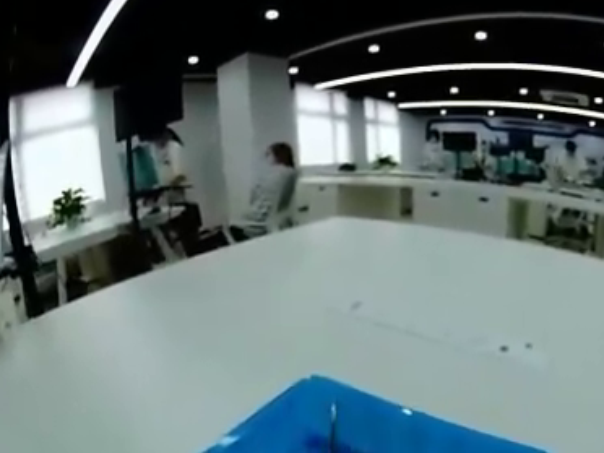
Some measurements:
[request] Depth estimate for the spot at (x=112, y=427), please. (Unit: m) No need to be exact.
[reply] 0.23 metres
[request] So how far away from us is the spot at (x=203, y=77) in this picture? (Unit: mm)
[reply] 4775 millimetres
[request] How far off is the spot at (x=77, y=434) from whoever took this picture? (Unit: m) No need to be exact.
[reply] 0.22 metres
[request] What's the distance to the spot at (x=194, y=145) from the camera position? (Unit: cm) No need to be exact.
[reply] 489 centimetres
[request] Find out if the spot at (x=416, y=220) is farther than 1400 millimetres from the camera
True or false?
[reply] true
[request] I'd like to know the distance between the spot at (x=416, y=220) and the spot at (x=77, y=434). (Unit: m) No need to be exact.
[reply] 2.78 metres
